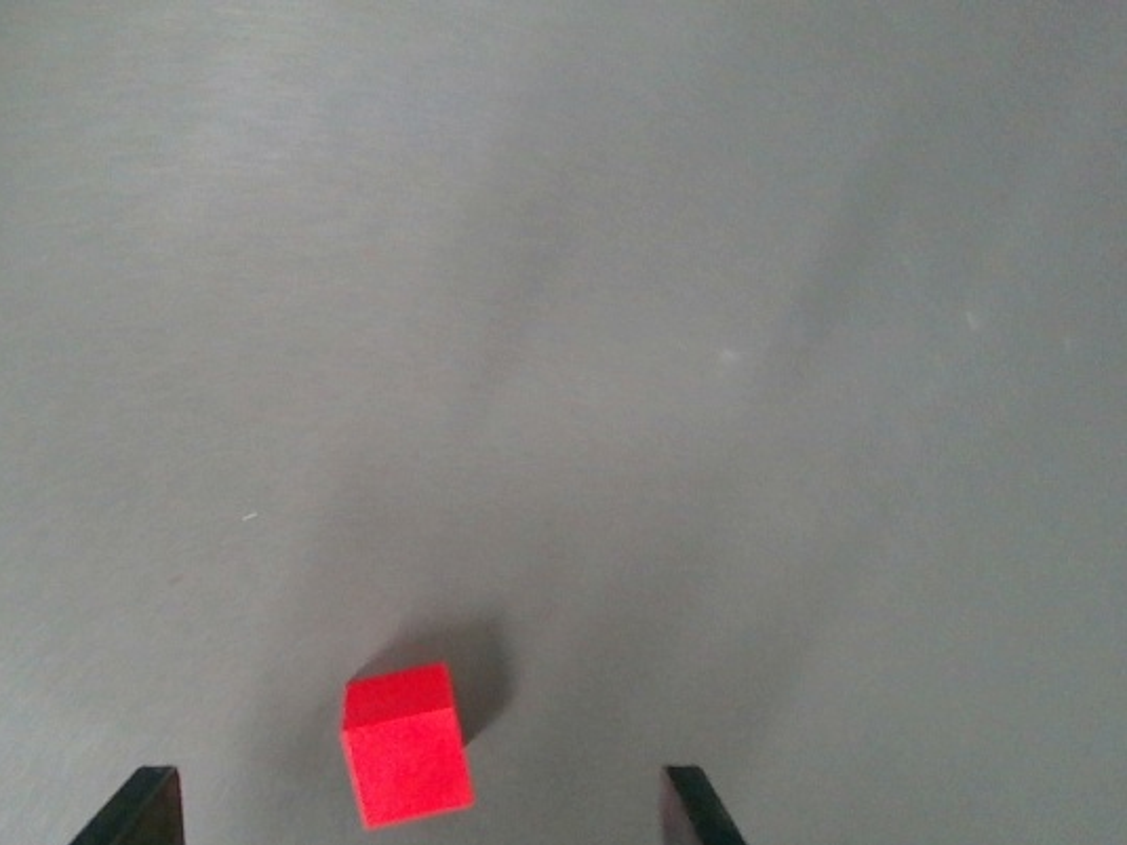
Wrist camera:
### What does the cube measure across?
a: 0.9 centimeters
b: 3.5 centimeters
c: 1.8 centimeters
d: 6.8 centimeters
b

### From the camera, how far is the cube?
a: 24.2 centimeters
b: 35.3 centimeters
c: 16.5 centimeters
a

